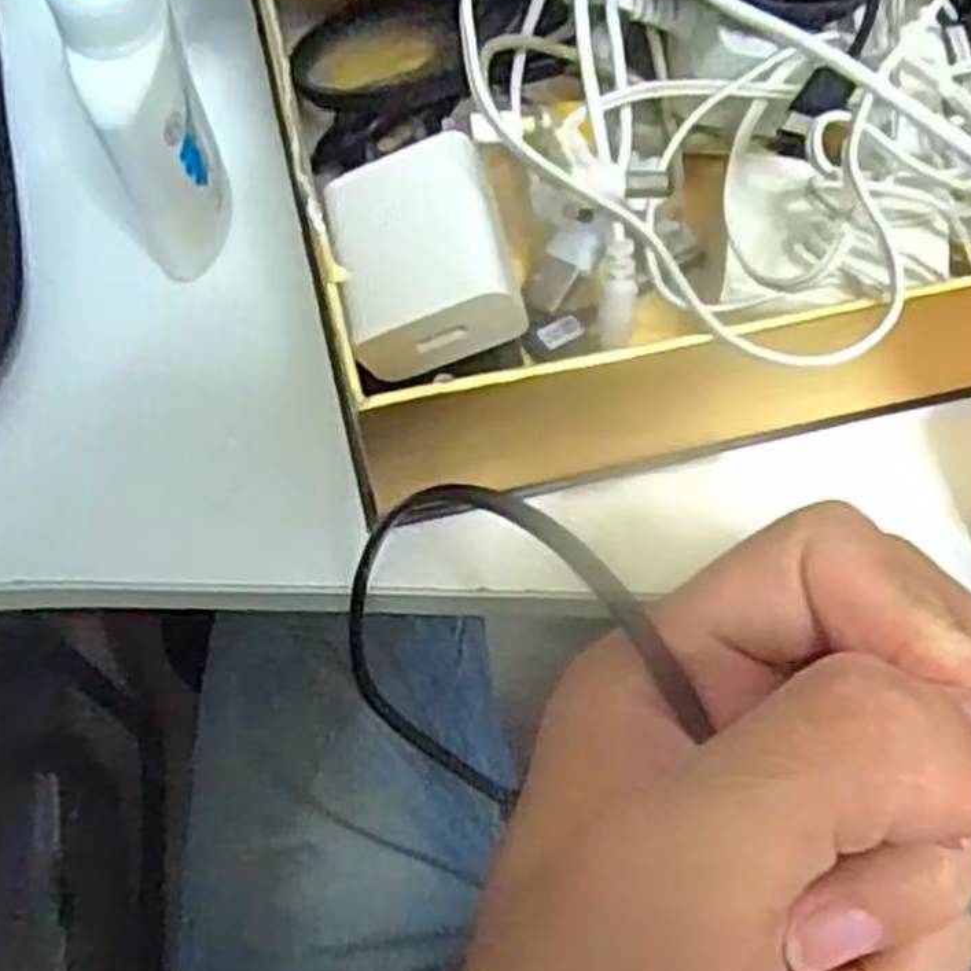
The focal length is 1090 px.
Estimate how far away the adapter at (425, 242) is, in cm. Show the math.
Edges: (384, 157), (453, 366)
True size ≈ 5.0 cm
Size in the image = √((453 - 384)² + (366 - 157)²) = 220 px
Distance = focal length · true size / size in the image = 1090 · 5.0 / 220 = 24.8 cm
